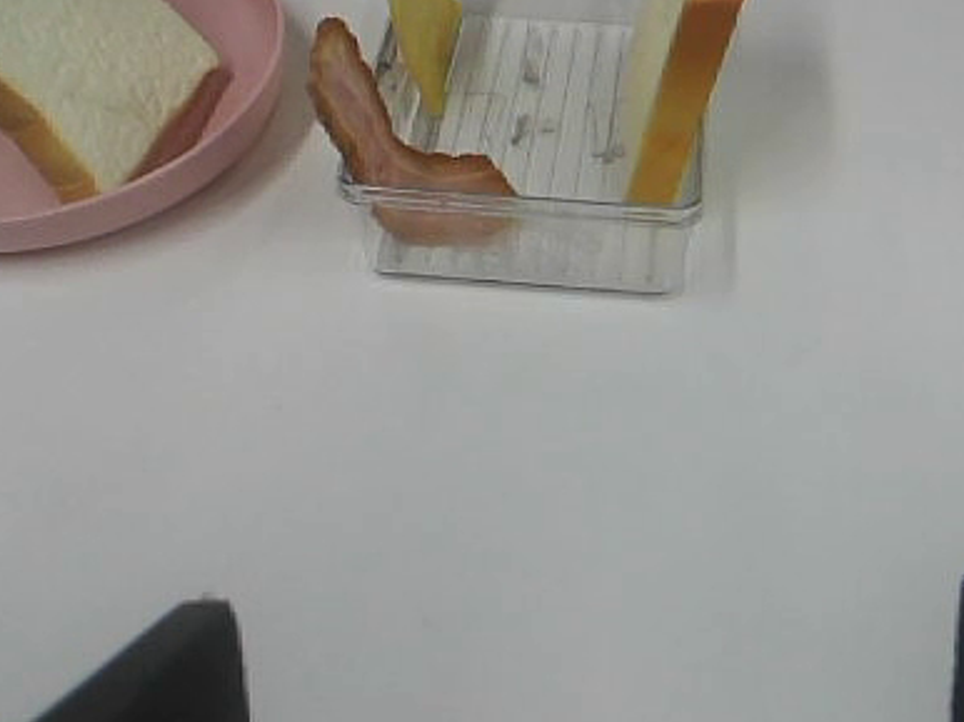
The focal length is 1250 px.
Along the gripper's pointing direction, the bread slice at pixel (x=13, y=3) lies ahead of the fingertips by 38.3 cm.
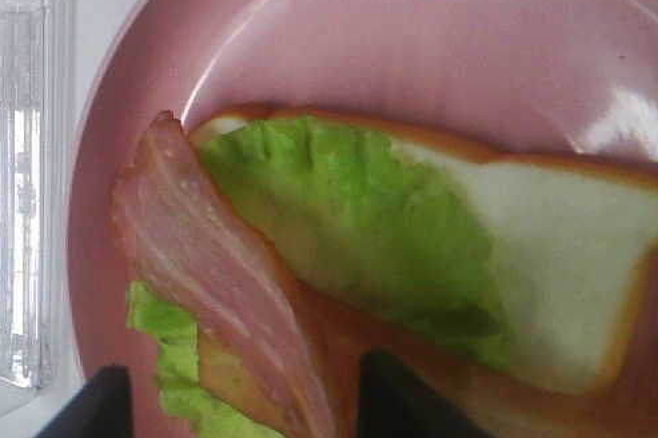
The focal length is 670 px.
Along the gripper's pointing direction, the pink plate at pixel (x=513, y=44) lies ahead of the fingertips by 6.0 cm.
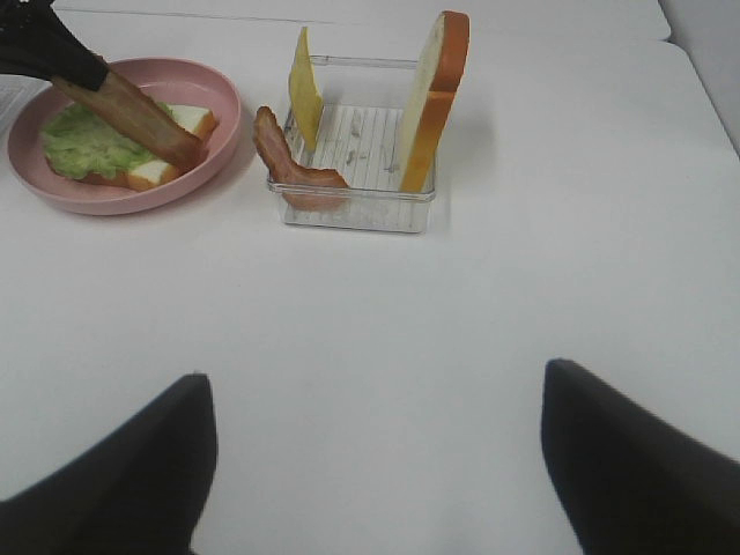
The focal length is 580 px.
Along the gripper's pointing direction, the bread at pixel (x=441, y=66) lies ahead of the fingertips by 33.2 cm.
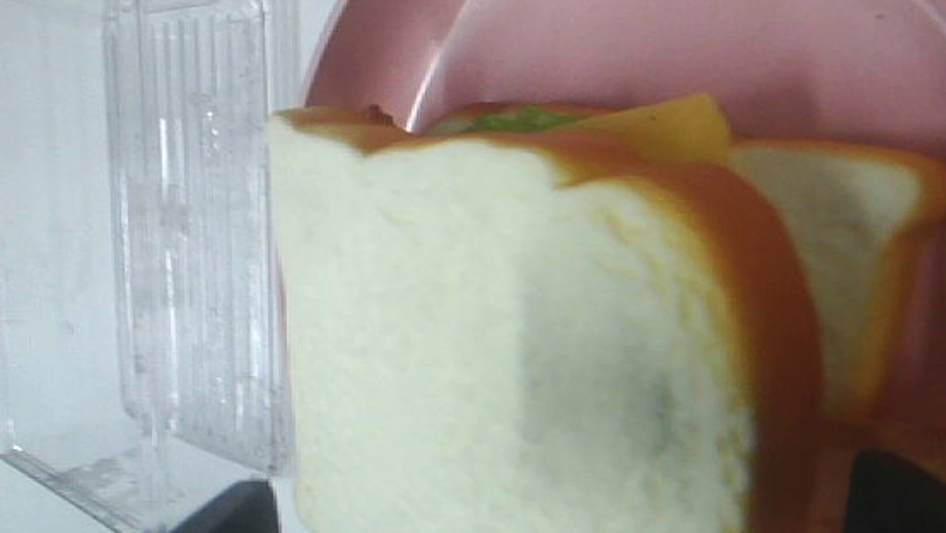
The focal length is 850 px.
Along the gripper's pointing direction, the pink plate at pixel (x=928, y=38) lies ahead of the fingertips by 5.3 cm.
